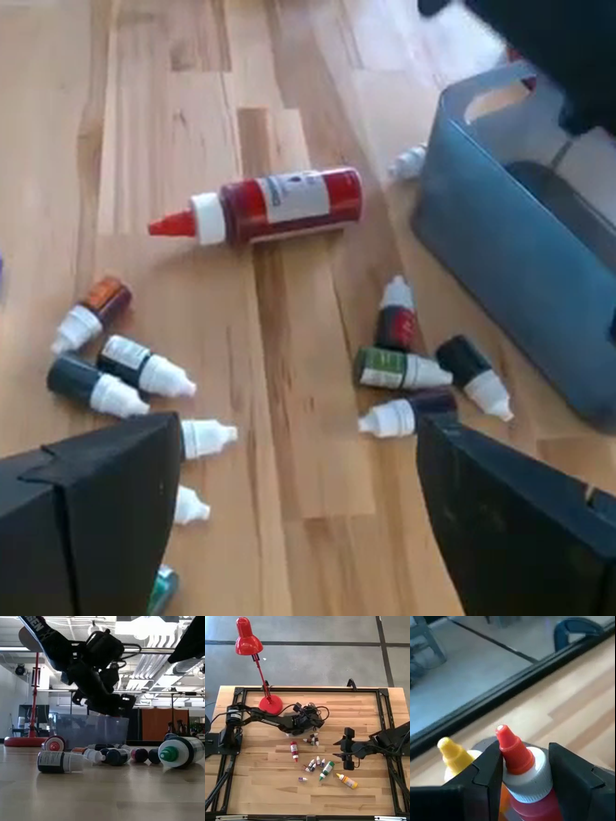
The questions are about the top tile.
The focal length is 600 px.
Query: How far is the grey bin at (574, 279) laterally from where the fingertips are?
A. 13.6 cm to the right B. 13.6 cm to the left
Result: A
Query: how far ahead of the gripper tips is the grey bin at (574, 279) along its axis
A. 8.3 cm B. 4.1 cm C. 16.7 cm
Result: C
